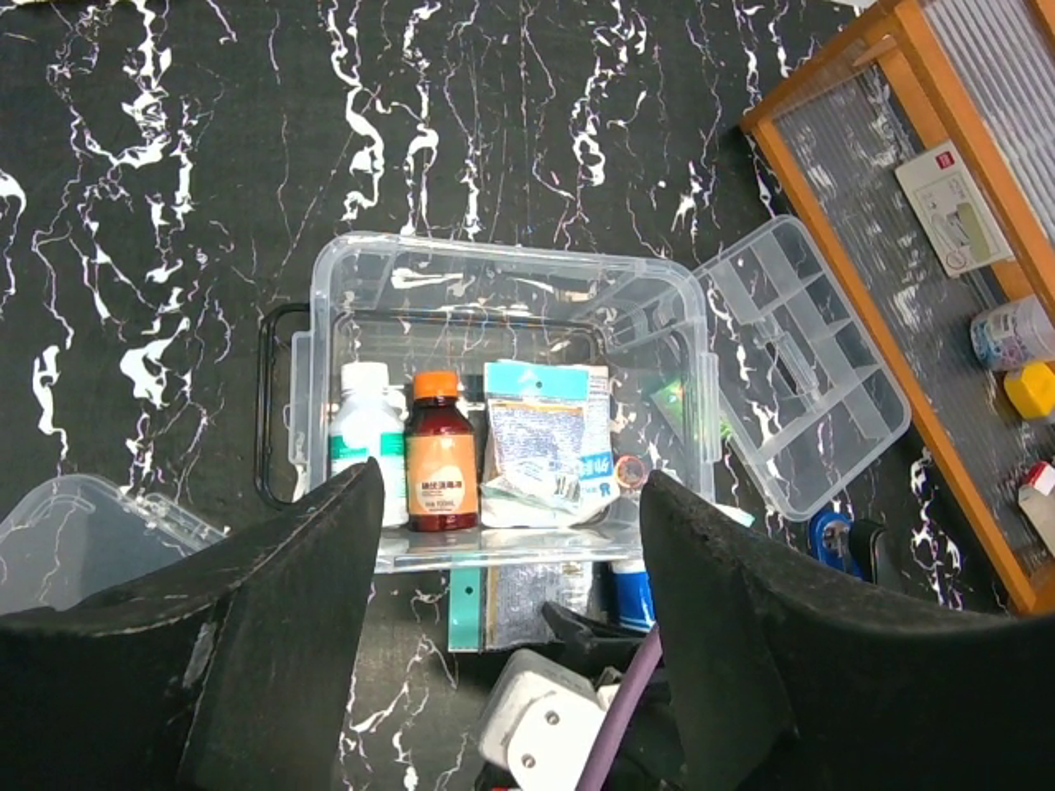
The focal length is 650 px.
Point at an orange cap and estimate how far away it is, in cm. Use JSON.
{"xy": [437, 383], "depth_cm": 40.5}
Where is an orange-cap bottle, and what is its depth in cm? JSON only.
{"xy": [440, 445], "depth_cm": 39.3}
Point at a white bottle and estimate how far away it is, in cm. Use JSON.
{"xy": [368, 427], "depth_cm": 38.2}
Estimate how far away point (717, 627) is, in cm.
9.1
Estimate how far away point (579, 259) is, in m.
0.35
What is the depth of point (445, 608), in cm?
42.6
